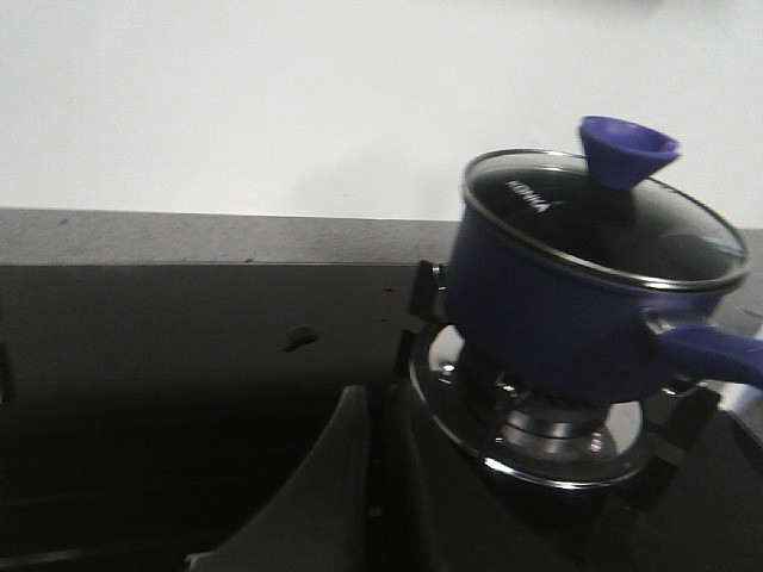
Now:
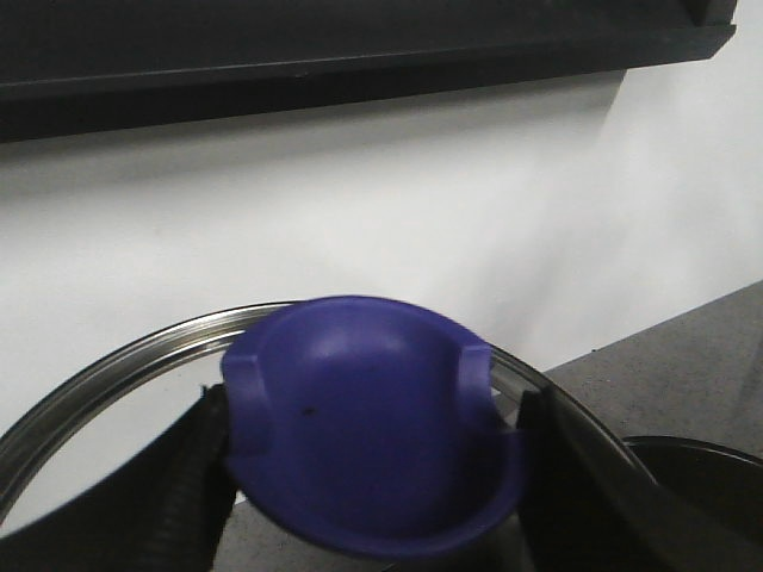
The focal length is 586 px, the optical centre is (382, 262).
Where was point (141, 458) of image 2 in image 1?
on the gripper
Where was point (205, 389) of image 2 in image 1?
on the gripper
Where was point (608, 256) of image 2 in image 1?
hidden
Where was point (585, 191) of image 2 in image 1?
[619, 56]
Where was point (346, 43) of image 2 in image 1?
out of view
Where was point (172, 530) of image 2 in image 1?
on the gripper
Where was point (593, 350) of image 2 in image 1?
hidden
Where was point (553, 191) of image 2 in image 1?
[589, 45]
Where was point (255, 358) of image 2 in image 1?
moved
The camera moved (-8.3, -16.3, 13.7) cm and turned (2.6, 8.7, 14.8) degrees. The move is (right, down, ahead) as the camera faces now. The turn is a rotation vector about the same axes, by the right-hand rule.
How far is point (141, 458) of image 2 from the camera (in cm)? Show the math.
Same point in image 1: it moves with the camera, so can't triangulate
Estimated depth ≈ 8.3 cm
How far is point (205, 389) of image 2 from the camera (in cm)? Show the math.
Same point in image 1: it moves with the camera, so can't triangulate
Estimated depth ≈ 10.7 cm
